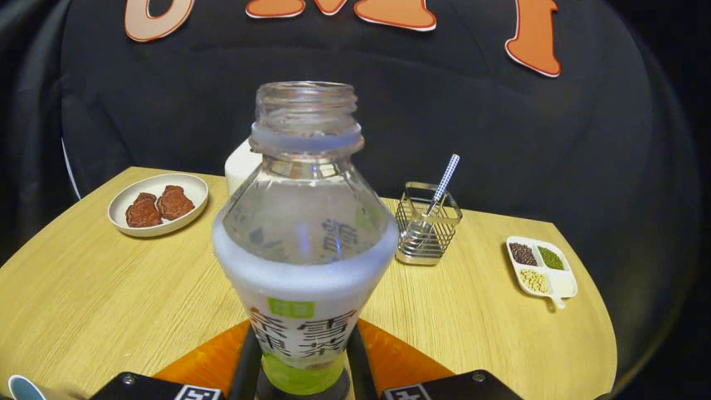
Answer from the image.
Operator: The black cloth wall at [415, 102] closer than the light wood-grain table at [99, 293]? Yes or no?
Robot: no
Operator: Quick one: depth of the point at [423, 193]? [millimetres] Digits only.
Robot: 457
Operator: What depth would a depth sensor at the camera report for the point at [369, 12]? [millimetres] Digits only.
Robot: 380
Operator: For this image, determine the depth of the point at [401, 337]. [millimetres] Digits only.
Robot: 257
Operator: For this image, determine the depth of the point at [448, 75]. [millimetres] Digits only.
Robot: 437
